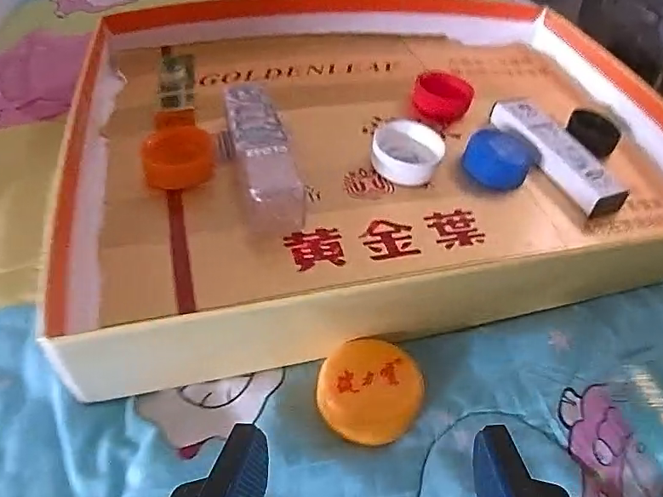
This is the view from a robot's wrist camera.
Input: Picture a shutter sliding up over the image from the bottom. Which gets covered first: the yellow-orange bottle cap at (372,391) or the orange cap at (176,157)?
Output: the yellow-orange bottle cap
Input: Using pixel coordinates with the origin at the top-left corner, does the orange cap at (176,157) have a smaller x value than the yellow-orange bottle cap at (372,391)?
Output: yes
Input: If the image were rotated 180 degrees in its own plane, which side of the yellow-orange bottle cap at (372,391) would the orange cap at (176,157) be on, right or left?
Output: right
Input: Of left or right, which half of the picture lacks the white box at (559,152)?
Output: left
